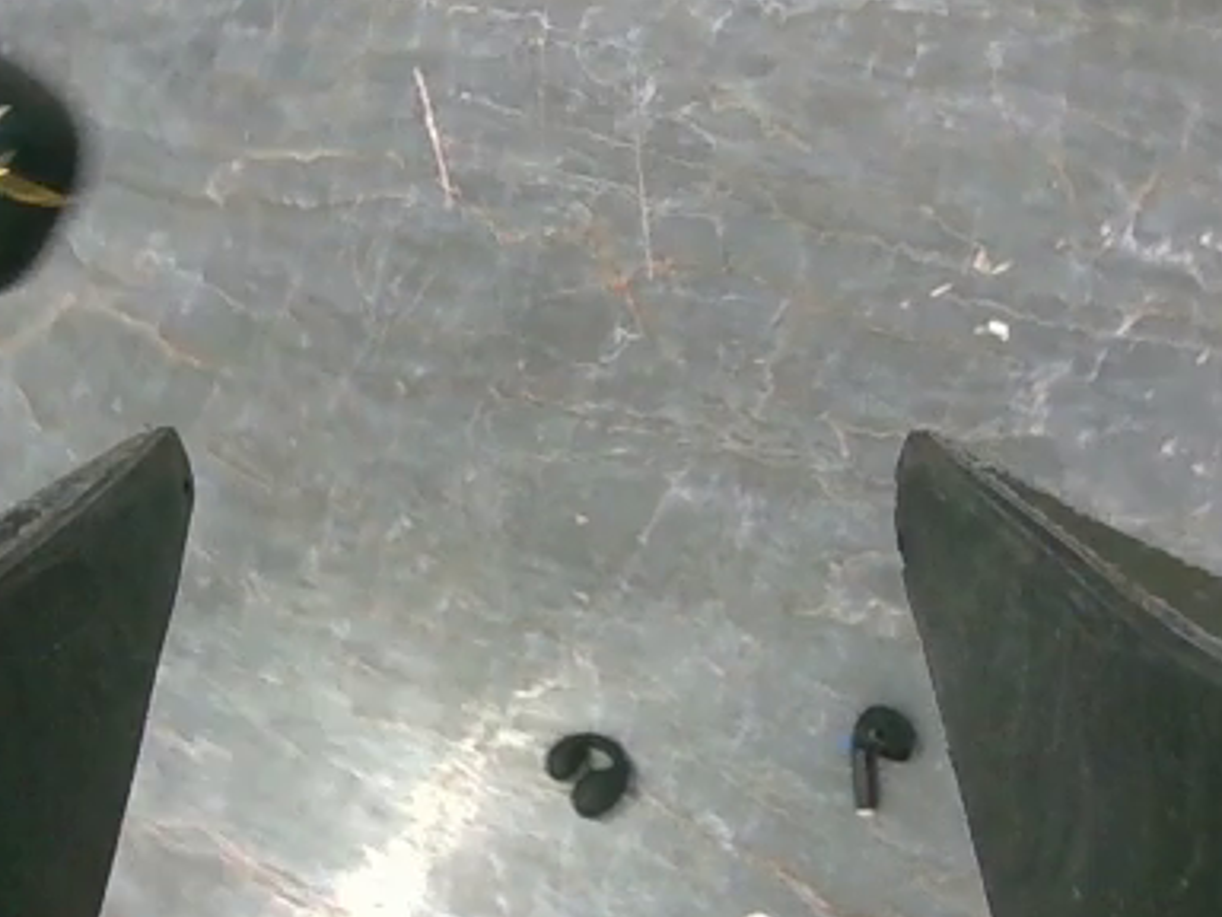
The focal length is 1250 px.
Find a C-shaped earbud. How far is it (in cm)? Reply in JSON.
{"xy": [596, 762], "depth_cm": 39.6}
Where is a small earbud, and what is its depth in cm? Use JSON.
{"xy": [886, 737], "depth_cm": 37.2}
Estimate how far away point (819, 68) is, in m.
0.475
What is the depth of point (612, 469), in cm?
43.5
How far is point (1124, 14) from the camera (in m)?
0.452
